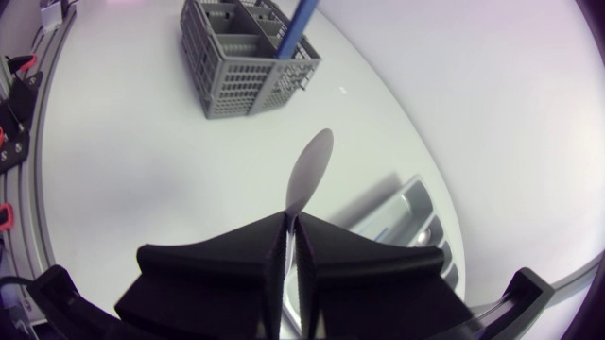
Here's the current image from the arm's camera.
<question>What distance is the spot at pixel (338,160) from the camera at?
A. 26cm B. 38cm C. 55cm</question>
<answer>B</answer>
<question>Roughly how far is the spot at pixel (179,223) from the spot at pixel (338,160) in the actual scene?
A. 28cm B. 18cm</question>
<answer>A</answer>
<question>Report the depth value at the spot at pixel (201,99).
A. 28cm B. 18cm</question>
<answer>A</answer>
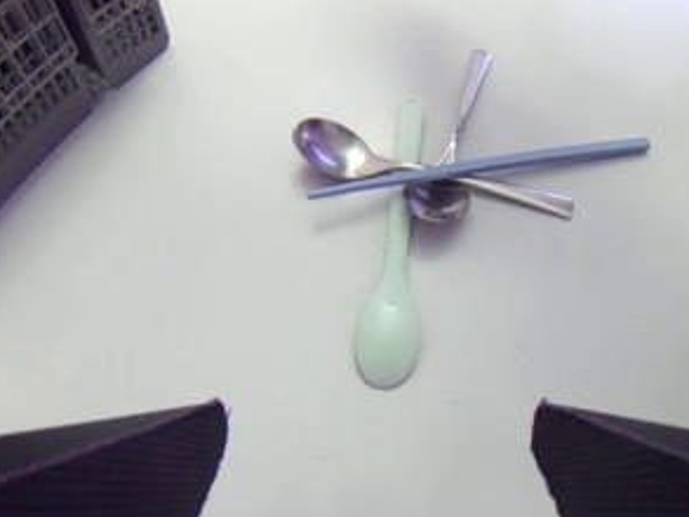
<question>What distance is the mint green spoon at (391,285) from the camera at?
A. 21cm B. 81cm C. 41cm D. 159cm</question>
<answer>A</answer>
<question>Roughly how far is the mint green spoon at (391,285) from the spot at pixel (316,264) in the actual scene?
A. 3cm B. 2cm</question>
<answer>A</answer>
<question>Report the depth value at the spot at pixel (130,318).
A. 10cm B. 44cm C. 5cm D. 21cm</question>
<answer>D</answer>
